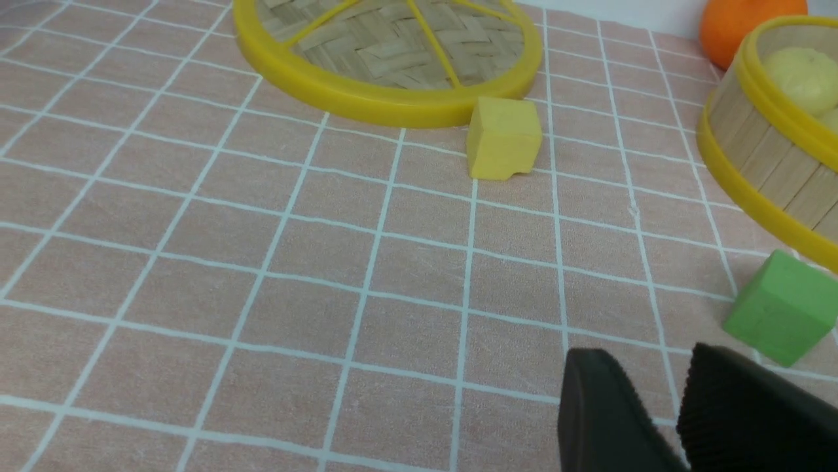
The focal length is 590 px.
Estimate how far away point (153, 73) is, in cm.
35.9
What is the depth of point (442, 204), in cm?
32.5
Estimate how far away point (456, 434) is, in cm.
23.1
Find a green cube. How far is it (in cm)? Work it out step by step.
Pixel: (780, 308)
Edge pixels: (760, 352), (812, 267)
Size in pixels = √((812 − 760)² + (352 − 267)²) = 100 px
Physical size ≈ 4.8 cm
Depth = focal length × physical size / size in pixels = 590 × 4.8 / 100 = 28.3 cm
